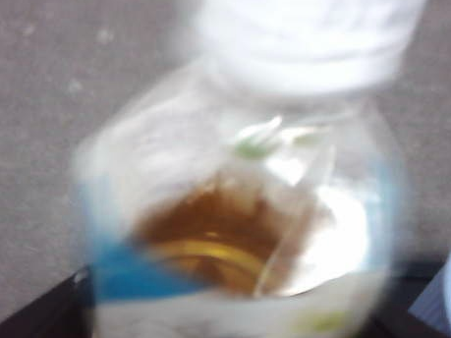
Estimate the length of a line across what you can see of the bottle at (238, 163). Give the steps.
True size ~ 23.1 cm
Opposite edges: (85, 141), (398, 186)
Size in the image = sqrt((398 - 85)**2 + (186 - 141)**2) = 316 px
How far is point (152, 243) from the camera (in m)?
0.128
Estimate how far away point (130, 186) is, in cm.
17.5
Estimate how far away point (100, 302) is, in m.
0.104
